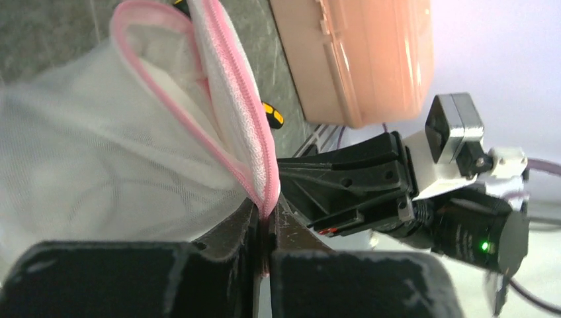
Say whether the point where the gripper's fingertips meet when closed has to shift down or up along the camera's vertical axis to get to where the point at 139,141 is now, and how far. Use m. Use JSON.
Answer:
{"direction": "up", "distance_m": 0.031}

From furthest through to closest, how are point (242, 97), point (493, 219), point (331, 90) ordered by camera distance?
point (331, 90) → point (493, 219) → point (242, 97)

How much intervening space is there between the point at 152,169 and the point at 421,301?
0.204 m

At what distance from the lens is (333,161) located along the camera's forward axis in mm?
243

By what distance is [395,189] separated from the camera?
8.57 inches

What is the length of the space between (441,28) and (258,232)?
1.941 ft

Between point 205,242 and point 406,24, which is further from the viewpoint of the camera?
point 406,24

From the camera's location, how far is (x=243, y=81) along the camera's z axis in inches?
4.77

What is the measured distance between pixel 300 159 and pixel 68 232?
0.192m

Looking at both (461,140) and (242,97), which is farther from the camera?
(461,140)

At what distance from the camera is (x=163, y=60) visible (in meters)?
0.191

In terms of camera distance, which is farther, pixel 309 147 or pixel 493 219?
pixel 309 147

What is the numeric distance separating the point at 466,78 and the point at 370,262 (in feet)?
2.149

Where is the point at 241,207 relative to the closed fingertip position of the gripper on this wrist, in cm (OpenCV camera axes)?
(-0.9, 0.1, -3.8)

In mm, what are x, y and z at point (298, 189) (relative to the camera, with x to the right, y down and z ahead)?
(17, 26, 254)

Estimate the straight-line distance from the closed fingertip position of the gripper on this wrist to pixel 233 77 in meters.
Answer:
0.062

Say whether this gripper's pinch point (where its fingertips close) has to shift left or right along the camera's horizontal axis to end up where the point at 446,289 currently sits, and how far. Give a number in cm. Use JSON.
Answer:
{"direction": "right", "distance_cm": 2.5}

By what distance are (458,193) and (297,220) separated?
0.821 feet

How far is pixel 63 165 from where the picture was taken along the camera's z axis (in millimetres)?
216

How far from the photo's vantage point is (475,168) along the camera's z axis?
195mm

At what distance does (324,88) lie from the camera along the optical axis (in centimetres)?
49.2

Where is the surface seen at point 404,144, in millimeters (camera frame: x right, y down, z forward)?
(108, -14, 246)

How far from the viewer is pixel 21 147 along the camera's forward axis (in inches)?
8.20

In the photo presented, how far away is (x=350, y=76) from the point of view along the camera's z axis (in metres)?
0.457

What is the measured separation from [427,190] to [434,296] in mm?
214

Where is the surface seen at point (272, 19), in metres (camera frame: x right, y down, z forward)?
(-0.013, -0.236, 0.475)

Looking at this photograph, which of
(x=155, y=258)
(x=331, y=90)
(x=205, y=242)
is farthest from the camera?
(x=331, y=90)
